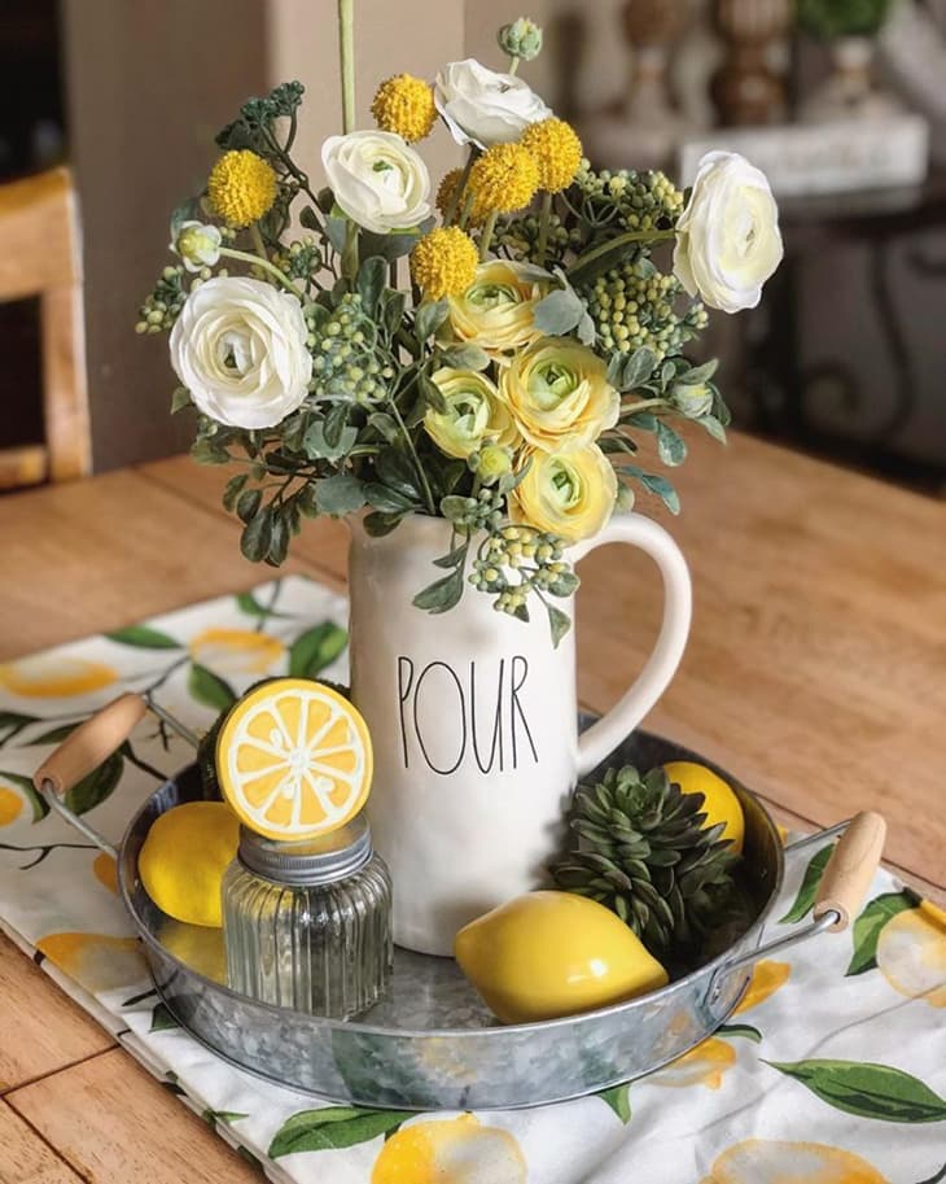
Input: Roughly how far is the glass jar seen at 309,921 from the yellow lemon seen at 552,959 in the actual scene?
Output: It comes to 4.4in.
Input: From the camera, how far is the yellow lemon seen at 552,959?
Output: Depth: 45.0in.
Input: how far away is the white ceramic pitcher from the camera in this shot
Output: I'd estimate 47.4in.
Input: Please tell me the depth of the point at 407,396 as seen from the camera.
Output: Around 45.1in.
